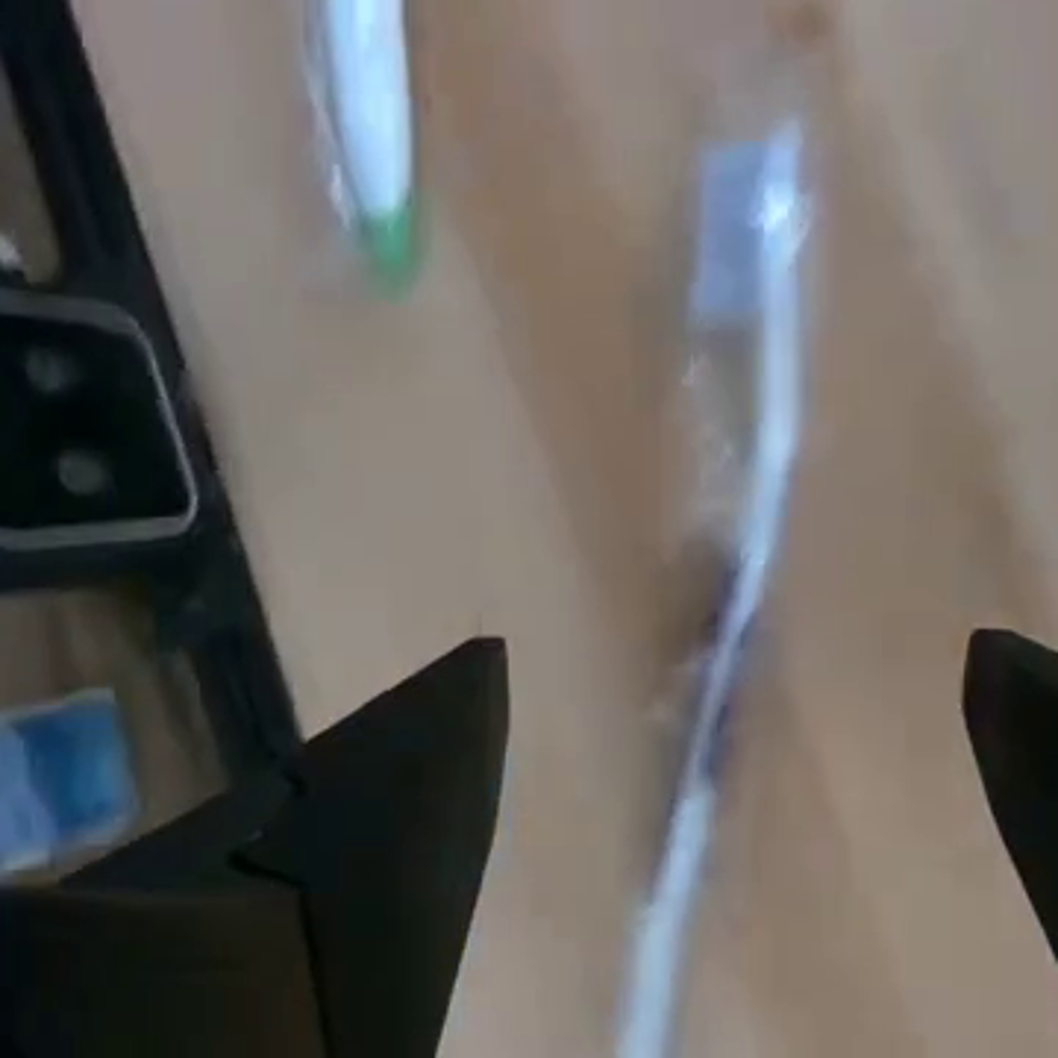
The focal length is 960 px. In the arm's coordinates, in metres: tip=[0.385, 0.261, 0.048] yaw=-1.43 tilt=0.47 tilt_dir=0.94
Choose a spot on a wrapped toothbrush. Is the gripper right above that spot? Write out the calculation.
Wrapped toothbrush: pixel (724, 559)
Where the gripper would land: (840, 619)
Offset right in the picture ≈ -0.019 m
Offset up in the picture ≈ 0.010 m
Picture right, in the arm's axes = (cos(yaw), sin(yaw)) = (cos(-1.43), sin(-1.43)) = (0.140, -0.990)
Picture up, in the arm's axes = (-sin(yaw), cos(yaw)) = (0.990, 0.140)
Move = offset right × picture right + offset up × picture up = -0.019 × (0.140, -0.990) + 0.010 × (0.990, 0.140) = (0.007, 0.020) m
New position = tip + move = (0.385, 0.261) + (0.007, 0.020) = (0.392, 0.281) m
Length of the move = √(0.007² + 0.020²) = 0.021 m
Lined up (within 0.02 m)? 0.021 ≥ 0.02, so no
